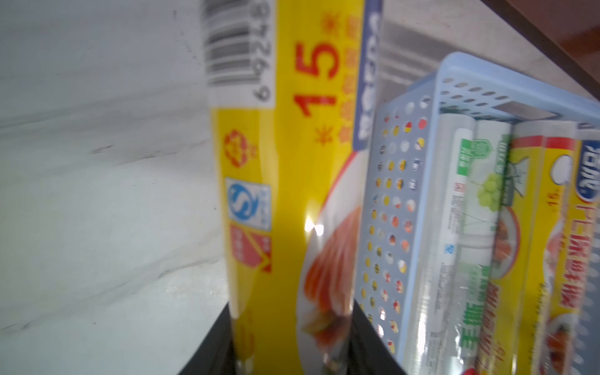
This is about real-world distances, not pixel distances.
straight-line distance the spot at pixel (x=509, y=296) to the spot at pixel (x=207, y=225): 29 cm
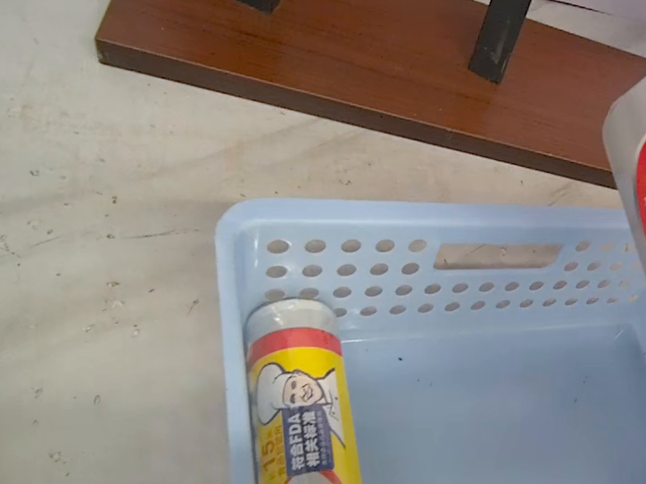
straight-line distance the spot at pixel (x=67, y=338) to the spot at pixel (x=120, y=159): 10 cm
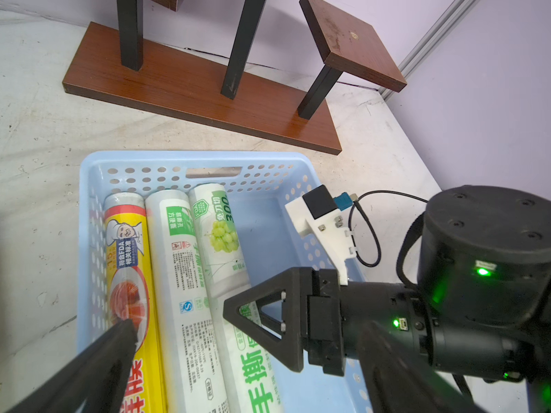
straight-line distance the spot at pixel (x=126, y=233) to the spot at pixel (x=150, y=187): 5 cm
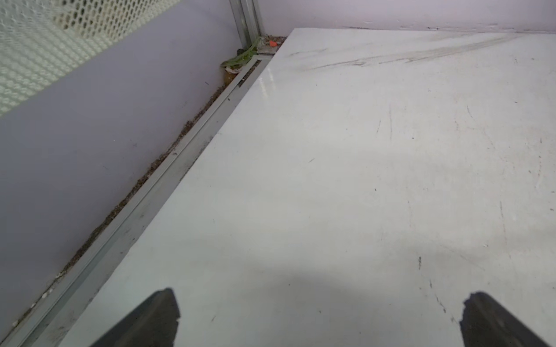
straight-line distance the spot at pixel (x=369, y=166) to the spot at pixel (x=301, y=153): 6 cm
